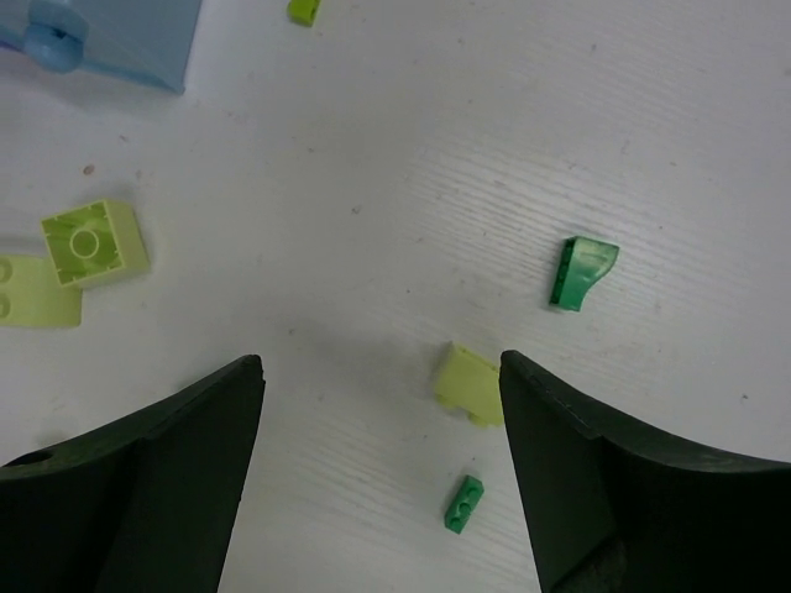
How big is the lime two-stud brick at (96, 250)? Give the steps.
Physical size ≈ 3.4 cm
Edges: (83, 206), (106, 281)
Apparent size = √((106 − 83)² + (281 − 206)²) = 78 px
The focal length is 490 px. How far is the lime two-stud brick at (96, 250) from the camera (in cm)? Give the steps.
Depth = focal length × physical size / apparent size = 490 × 3.4 / 78 = 21.4 cm
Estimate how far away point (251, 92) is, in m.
0.23
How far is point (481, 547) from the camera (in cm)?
22.9
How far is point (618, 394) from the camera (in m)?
0.22
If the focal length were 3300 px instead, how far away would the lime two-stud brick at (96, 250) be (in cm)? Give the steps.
Depth = focal length × physical size / apparent size = 3300 × 3.4 / 78 = 143.8 cm
